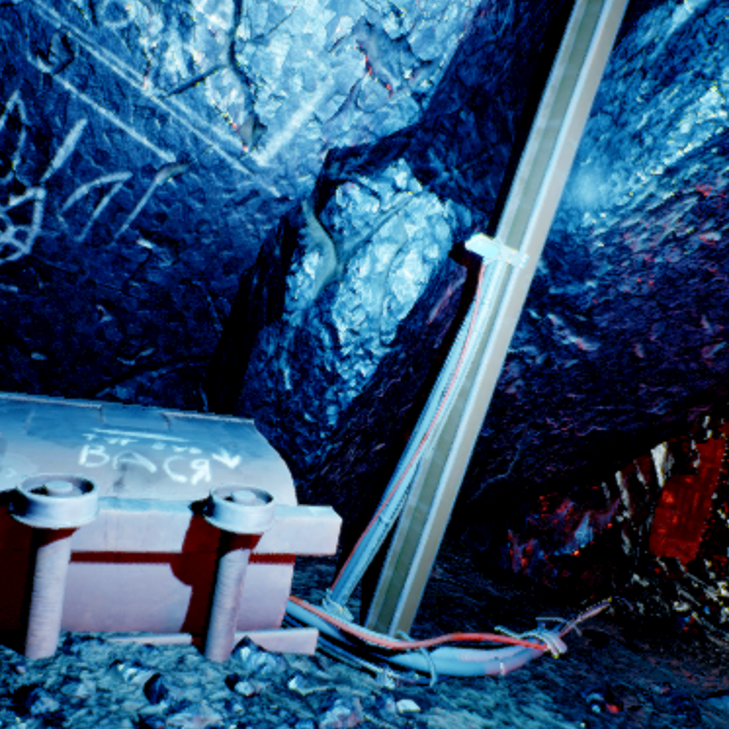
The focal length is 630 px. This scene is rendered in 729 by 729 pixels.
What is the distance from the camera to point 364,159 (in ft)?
10.9

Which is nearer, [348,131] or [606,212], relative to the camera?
[606,212]

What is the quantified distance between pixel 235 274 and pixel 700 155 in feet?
7.86

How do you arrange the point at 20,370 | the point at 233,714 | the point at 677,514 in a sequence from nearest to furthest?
the point at 233,714, the point at 20,370, the point at 677,514

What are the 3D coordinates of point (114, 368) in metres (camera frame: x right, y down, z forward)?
(-1.54, 0.03, 3.85)

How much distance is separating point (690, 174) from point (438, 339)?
1496 mm

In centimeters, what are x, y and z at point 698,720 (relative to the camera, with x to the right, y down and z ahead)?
(167, 179, 307)

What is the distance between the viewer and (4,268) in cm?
335

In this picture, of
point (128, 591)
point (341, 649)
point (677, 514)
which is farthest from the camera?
point (677, 514)

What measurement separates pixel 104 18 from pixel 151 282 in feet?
4.26

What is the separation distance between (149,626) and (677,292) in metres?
3.01

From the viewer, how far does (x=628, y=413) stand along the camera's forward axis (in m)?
4.03

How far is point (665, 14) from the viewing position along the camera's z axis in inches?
110

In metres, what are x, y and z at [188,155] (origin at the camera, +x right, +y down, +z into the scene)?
(-0.88, -1.04, 3.18)

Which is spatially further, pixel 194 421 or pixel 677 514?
pixel 677 514

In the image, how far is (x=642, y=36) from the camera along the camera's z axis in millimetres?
2883

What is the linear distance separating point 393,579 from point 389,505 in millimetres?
356

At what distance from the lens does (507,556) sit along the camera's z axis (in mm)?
4850

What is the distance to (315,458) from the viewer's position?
141 inches

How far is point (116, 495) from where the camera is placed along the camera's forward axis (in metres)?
2.44

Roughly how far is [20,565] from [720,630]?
5.43m

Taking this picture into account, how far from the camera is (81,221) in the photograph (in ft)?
10.8

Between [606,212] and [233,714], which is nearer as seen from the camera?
[233,714]
